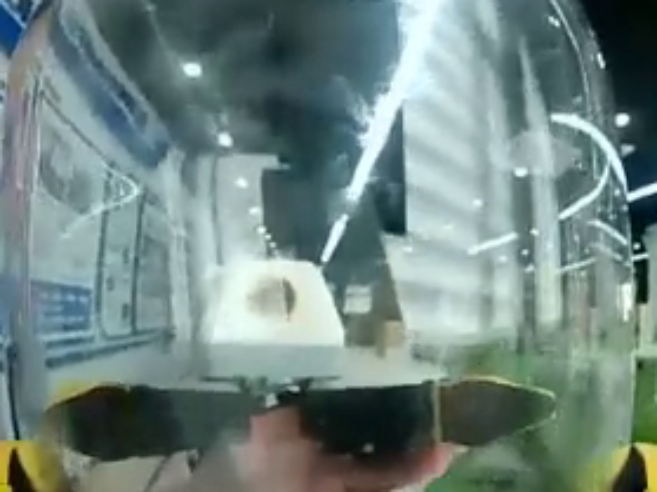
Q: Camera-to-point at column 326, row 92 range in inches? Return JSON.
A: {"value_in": 3.2}
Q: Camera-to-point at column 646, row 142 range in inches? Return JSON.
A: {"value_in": 137.5}
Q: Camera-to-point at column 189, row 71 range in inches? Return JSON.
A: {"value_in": 3.1}
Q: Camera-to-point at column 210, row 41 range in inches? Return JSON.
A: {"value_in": 3.2}
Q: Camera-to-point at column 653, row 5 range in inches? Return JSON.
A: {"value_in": 83.0}
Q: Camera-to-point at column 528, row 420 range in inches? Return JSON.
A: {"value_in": 3.0}
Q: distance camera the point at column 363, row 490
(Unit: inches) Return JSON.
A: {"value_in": 2.8}
